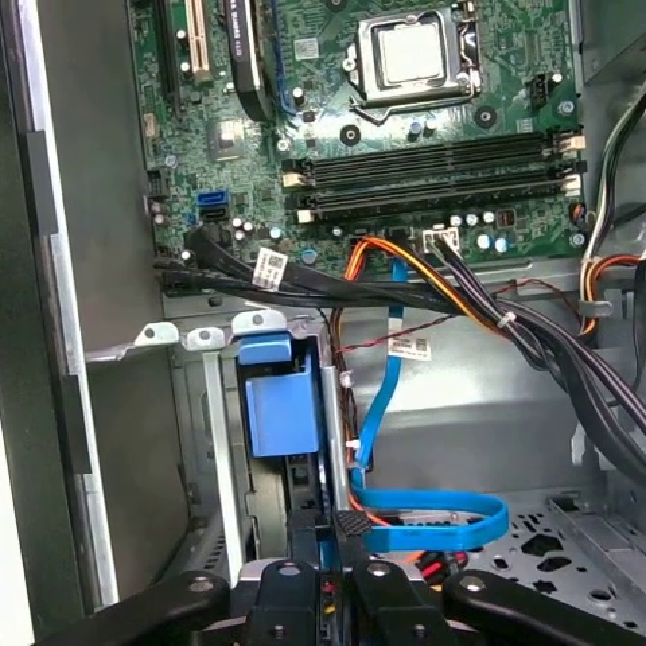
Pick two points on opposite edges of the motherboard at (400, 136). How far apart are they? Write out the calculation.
Real size ≈ 24.0 cm
Edge pixels: (143, 136), (582, 136)
Size in pixels = 582 − 143 = 439 px
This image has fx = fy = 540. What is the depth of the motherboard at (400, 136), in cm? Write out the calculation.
Depth = focal length × real size ÷ size in pixels = 540 × 24.0 ÷ 439 = 29.5 cm
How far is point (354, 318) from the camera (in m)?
0.315
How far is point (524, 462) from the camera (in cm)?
32.4
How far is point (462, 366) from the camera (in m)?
0.324
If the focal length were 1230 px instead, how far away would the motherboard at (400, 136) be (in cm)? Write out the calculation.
Depth = focal length × real size ÷ size in pixels = 1230 × 24.0 ÷ 439 = 67.2 cm
